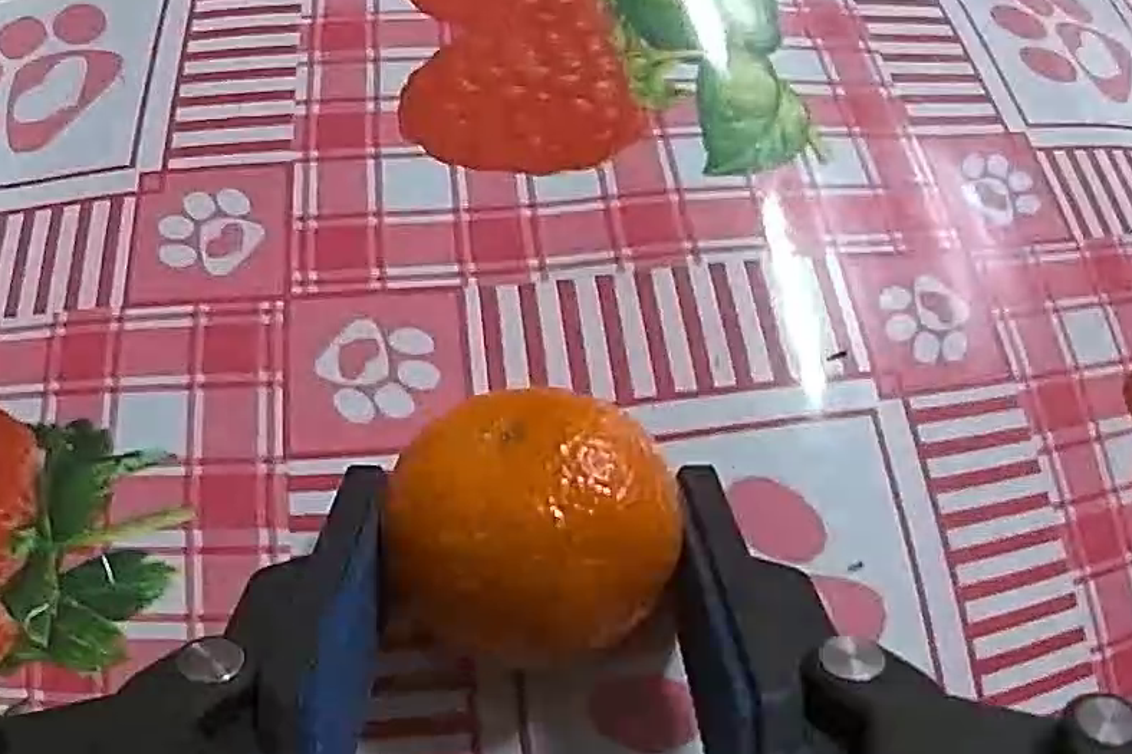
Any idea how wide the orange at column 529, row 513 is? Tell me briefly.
Maybe 1.5 in.
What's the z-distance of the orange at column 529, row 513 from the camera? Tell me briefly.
Approximately 3.9 in.
